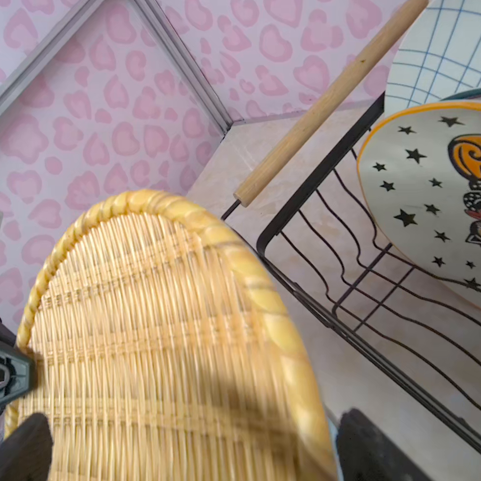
Which direction, left or right, do you sweep the light wooden bar handle to get it closer to the gripper, as the camera sees it?
left
If the goal is to get the light wooden bar handle farther from the photo's vertical midline, should I tap its right or left side?
left
